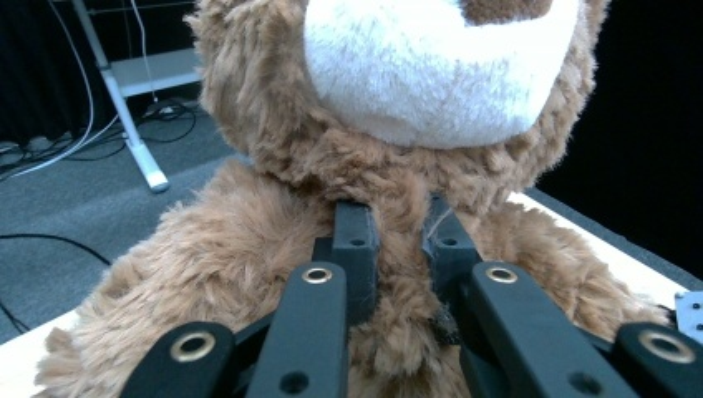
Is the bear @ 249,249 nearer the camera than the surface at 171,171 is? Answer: Yes
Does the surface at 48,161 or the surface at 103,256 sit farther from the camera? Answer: surface at 48,161
